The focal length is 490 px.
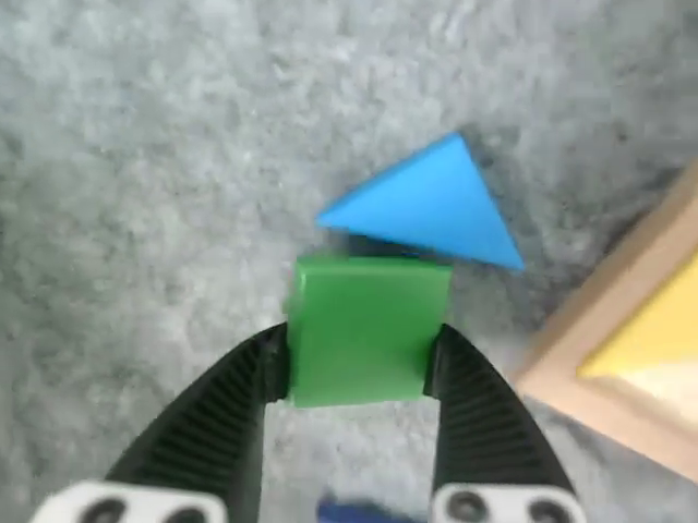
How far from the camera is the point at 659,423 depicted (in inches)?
5.11

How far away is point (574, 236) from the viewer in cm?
11.5

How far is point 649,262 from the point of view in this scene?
0.357ft

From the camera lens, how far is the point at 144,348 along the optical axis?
5.28 inches

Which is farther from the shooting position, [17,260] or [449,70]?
[17,260]

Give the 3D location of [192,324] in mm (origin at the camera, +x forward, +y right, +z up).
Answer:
(130, -39, -18)

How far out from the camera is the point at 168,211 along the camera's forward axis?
118 mm

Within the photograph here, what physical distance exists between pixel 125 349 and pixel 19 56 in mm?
75

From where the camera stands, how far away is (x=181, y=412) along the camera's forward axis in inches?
3.59

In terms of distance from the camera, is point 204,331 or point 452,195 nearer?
point 452,195

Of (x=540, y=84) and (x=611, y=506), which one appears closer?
(x=540, y=84)

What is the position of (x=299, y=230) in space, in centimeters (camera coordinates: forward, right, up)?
(11.8, -1.0, 0.6)

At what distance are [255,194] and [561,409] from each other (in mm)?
94

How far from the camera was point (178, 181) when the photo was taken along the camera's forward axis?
4.52 inches

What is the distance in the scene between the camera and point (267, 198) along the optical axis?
0.378 feet

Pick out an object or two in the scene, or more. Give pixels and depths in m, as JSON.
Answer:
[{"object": "green square", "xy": [370, 312], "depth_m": 0.109}]

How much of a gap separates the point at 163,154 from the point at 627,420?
132mm
